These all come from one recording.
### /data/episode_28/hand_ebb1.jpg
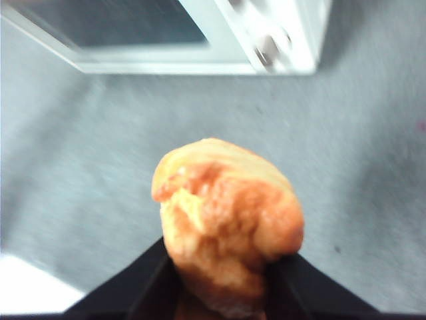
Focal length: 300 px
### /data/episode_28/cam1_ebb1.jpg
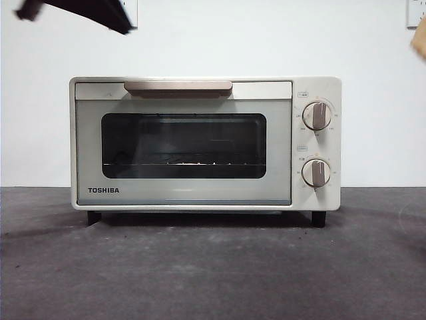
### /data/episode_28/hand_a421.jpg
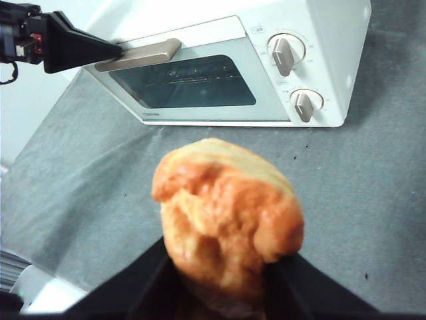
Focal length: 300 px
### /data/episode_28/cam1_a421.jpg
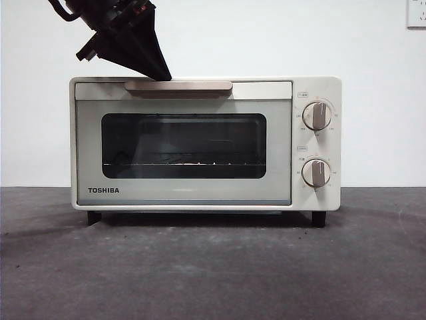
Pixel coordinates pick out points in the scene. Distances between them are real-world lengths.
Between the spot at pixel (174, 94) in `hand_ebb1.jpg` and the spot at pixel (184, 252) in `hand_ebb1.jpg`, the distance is 35 centimeters.
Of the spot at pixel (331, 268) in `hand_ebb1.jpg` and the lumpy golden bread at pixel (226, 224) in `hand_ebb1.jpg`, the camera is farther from the spot at pixel (331, 268) in `hand_ebb1.jpg`.
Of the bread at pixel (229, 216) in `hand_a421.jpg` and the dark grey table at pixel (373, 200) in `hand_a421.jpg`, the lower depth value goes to the bread.
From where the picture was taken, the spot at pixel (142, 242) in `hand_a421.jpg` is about 45 centimeters away.
